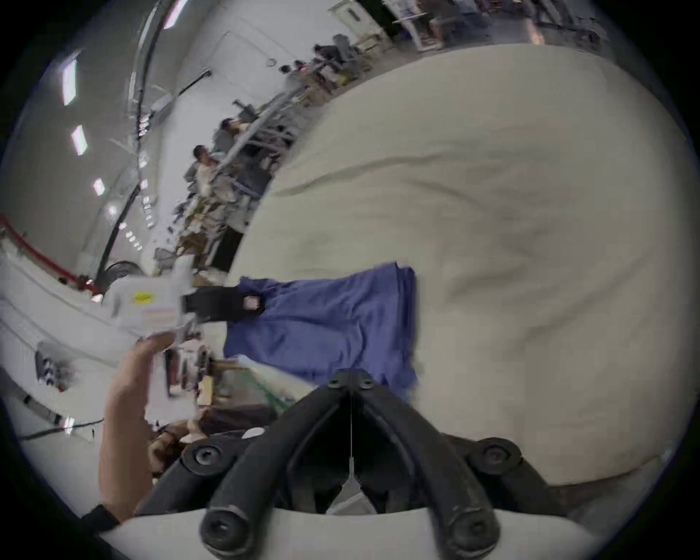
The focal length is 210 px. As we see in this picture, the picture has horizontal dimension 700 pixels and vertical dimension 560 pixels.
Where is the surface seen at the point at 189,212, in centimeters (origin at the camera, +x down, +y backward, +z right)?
(-113.5, -267.1, -269.2)

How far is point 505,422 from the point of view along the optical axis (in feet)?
0.492

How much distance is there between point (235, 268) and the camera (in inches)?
30.03

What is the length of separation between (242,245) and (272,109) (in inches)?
29.00

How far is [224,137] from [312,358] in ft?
8.011

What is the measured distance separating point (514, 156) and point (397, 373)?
390 mm

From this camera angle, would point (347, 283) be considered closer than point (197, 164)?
Yes

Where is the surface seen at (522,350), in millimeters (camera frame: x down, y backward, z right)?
(77, -168, 190)

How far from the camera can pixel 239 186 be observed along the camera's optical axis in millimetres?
1947

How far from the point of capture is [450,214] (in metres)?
0.283

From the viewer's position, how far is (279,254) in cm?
54.9

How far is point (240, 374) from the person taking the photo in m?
1.373

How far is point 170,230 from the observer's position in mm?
4141

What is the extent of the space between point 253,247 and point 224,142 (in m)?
1.870

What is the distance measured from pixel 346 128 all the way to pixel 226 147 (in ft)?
5.954

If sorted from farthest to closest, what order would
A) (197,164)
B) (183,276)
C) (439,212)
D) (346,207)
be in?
(197,164) > (346,207) > (439,212) > (183,276)

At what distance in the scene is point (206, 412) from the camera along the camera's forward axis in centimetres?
63.1

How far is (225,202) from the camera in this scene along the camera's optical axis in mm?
2125

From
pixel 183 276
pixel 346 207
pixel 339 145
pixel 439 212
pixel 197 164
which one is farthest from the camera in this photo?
pixel 197 164

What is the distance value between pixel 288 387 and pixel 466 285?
33.5cm

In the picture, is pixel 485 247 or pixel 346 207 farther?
pixel 346 207

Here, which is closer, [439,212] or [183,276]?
[183,276]

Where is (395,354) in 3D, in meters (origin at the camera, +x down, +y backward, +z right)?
(0.090, -0.238, 0.056)
